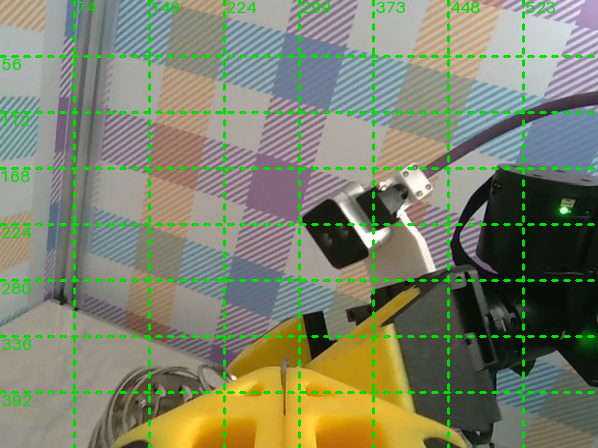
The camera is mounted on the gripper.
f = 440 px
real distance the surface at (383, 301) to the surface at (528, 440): 0.629 metres
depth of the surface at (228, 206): 0.707 metres
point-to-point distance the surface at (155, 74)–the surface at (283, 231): 0.317 metres
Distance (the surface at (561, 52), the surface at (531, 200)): 0.424 metres
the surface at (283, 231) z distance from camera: 0.697 metres
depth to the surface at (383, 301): 0.237 metres
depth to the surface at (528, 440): 0.693 metres
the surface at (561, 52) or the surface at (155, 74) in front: the surface at (561, 52)
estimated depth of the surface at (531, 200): 0.245 metres
